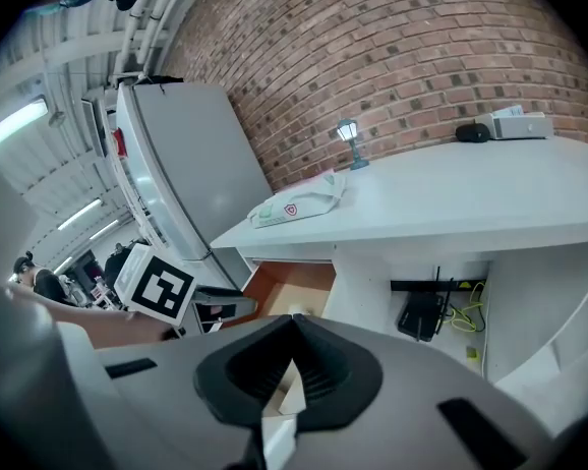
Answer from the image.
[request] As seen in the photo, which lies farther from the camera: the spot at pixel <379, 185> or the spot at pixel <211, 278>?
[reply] I'd go with the spot at pixel <211, 278>.
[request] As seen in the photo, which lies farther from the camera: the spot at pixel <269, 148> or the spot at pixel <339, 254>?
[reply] I'd go with the spot at pixel <269, 148>.
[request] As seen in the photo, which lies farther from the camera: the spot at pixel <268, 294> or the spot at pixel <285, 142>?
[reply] I'd go with the spot at pixel <285, 142>.
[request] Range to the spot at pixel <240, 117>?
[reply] The depth is 30.8 inches.
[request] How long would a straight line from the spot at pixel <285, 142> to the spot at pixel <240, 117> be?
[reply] About 14.2 inches, straight-line.
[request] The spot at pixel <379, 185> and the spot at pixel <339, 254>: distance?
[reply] About 5.4 inches apart.
